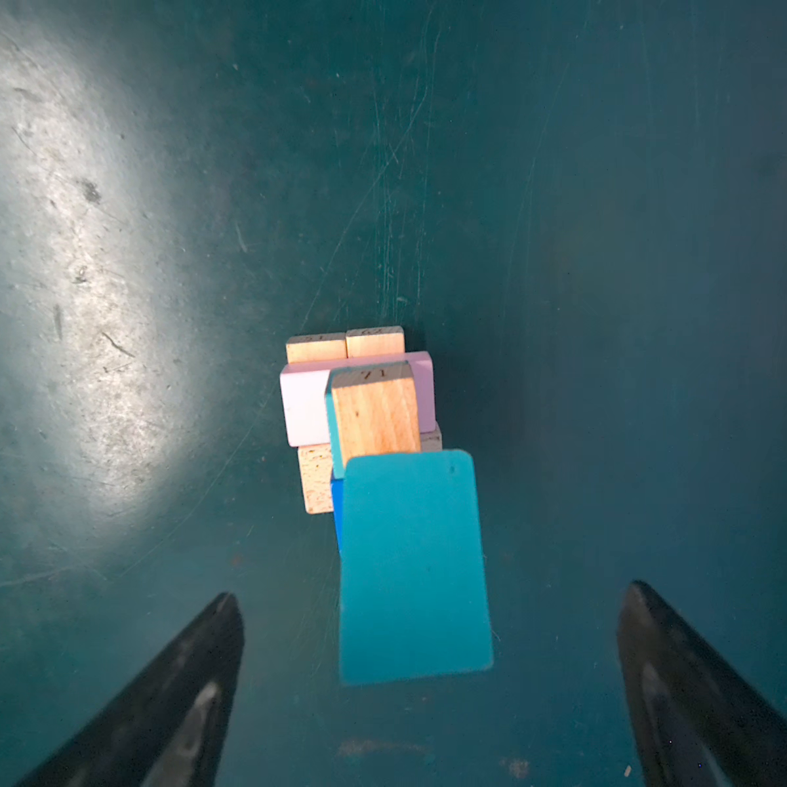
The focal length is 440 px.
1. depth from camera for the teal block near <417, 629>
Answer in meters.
0.102
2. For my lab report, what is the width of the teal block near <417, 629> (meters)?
0.034
